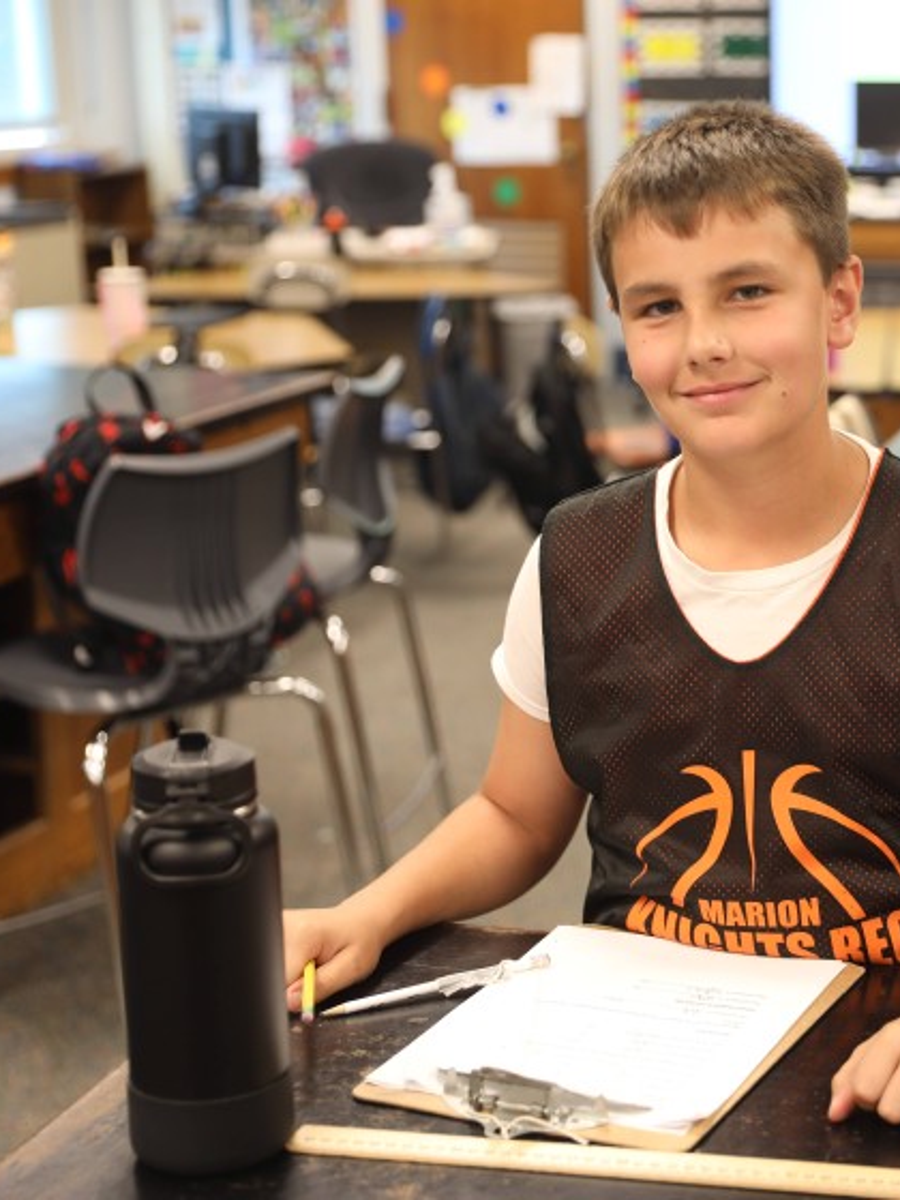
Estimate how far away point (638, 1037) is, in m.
1.17
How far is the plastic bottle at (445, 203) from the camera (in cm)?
744.5
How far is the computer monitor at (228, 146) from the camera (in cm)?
802.3
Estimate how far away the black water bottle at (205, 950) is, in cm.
107.6
